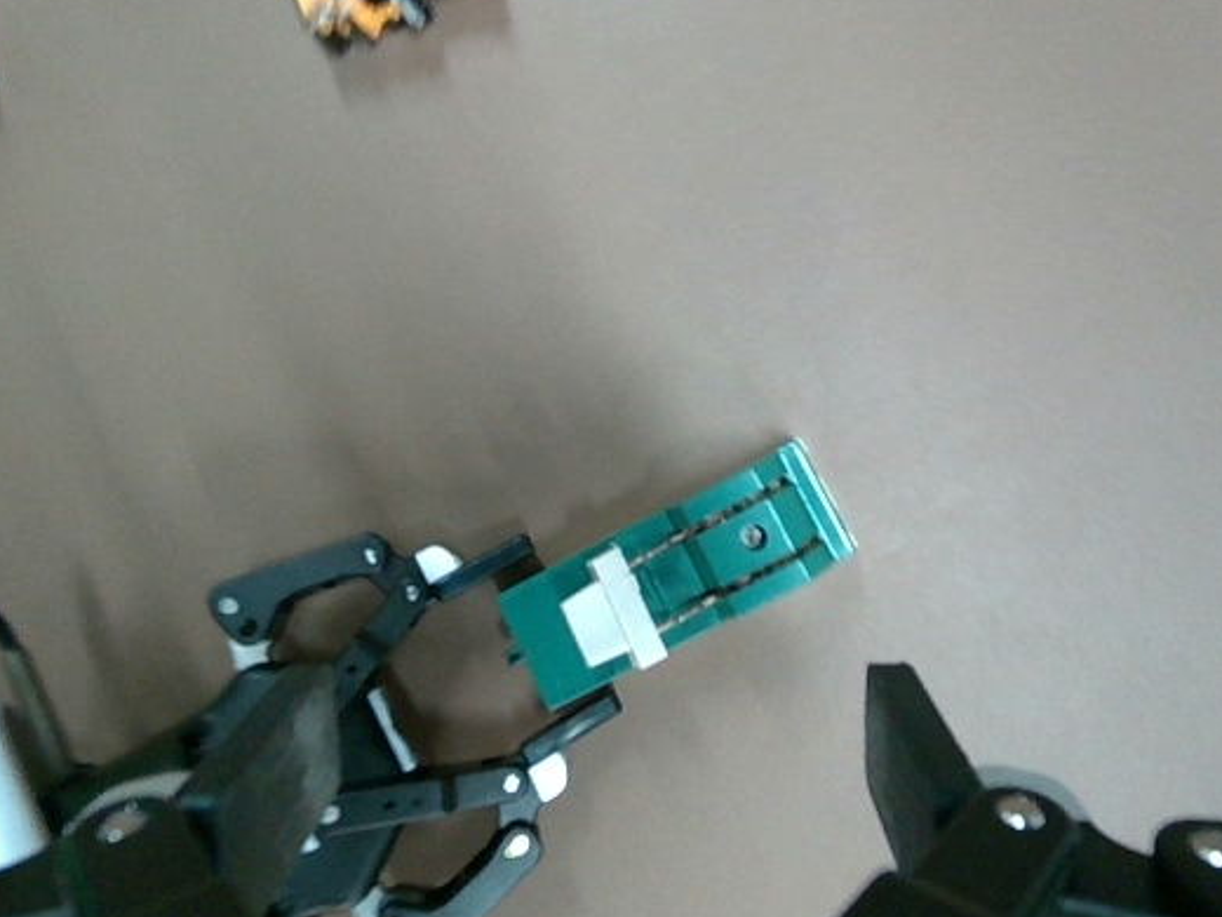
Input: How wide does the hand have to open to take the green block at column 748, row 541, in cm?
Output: 4.2 centimetres
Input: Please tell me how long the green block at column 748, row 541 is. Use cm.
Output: 12.0 centimetres
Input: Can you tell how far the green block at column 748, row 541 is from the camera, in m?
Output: 0.297 metres
